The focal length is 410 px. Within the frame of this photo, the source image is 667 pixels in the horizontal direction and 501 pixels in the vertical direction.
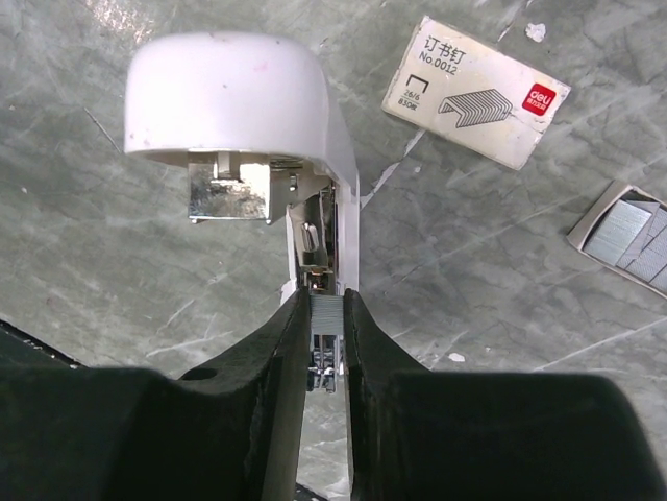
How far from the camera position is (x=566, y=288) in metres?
0.181

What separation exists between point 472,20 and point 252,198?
12.0 cm

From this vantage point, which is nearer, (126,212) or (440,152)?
(440,152)

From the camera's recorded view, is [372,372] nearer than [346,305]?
Yes

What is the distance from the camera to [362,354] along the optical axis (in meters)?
0.087

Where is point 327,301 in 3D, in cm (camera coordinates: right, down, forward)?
(-0.5, 1.9, 15.1)

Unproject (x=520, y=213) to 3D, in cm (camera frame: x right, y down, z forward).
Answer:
(7.4, -1.4, 16.8)

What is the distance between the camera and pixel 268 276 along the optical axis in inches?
7.49

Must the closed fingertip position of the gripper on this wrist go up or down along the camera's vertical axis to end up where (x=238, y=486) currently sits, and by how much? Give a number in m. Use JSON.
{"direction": "down", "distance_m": 0.017}

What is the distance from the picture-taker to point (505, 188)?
6.46 inches

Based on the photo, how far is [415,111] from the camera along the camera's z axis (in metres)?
0.138

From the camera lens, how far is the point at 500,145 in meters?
0.141

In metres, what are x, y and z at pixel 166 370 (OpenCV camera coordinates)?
(-0.095, 0.066, 0.221)

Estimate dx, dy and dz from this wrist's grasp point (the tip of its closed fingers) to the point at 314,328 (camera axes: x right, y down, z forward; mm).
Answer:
(-5, 13, 12)

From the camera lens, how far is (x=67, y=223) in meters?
0.187

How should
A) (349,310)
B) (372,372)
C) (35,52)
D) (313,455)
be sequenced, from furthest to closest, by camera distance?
(313,455) → (35,52) → (349,310) → (372,372)

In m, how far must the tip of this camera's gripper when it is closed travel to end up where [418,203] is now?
0.056

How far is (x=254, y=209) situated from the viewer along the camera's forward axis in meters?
0.063

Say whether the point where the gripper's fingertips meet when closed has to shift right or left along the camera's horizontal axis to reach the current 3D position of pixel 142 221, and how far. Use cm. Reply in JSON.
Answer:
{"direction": "left", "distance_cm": 8.4}

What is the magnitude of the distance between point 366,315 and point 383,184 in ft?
0.228

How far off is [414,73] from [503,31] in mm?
38

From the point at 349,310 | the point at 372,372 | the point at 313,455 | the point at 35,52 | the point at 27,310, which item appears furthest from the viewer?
the point at 313,455

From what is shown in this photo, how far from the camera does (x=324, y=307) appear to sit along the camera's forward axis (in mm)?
153

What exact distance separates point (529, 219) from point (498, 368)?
7.9 cm

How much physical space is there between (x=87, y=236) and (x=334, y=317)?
0.407ft

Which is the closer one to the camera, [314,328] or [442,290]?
[314,328]

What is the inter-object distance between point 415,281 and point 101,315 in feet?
0.521
